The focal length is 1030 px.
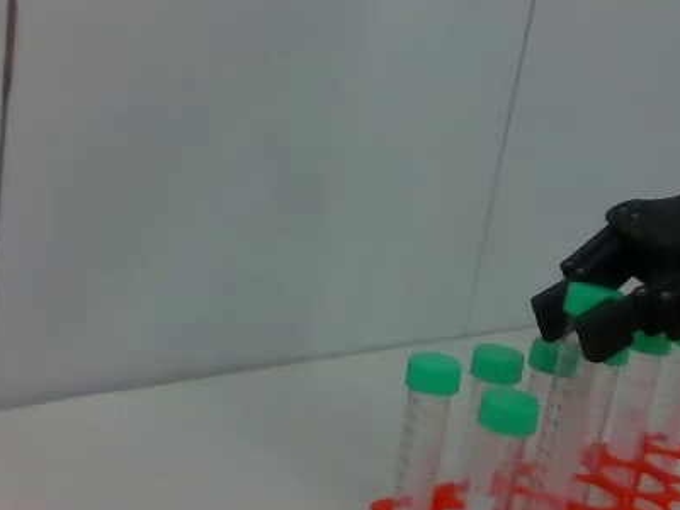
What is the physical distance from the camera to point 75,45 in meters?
0.523

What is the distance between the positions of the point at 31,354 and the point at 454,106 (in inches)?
13.11

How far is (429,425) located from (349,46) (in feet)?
1.028

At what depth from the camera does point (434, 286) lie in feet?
2.518

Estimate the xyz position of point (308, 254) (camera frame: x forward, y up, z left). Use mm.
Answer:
(674, 1, 21)

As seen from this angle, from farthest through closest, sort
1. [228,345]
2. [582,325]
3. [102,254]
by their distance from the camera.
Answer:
1. [228,345]
2. [102,254]
3. [582,325]

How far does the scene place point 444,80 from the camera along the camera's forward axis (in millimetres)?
706

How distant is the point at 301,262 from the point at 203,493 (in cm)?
20.5

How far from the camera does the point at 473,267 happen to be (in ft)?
2.592

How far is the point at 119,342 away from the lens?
59.7 centimetres

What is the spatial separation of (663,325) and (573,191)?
0.451m

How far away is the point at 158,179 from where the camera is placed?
580 millimetres

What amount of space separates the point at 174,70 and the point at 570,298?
0.863ft

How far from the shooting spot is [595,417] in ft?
1.555

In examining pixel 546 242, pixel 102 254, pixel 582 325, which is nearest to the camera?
pixel 582 325

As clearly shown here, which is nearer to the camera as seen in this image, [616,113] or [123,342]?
[123,342]

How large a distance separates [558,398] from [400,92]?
0.982ft

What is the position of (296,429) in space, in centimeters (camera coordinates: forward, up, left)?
(59.9, -10.1, 2.5)

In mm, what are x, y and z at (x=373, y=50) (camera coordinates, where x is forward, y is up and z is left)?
(655, 129, -21)

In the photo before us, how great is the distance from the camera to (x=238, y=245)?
633 mm

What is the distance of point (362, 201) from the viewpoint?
69.1cm

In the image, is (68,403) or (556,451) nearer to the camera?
(556,451)

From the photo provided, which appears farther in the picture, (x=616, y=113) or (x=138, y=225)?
(x=616, y=113)
